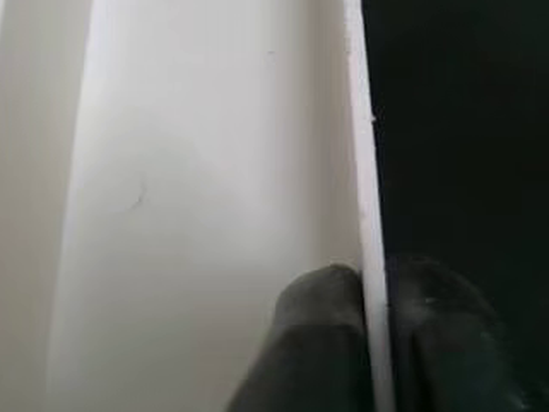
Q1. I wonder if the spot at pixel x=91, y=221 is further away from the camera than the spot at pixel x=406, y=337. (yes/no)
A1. Yes.

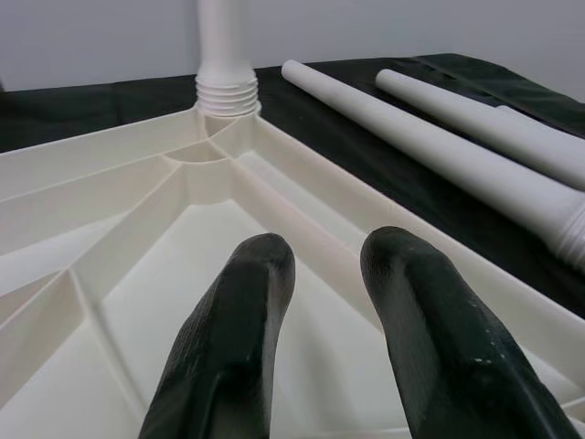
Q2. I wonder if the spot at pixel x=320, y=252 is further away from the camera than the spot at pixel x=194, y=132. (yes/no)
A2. No.

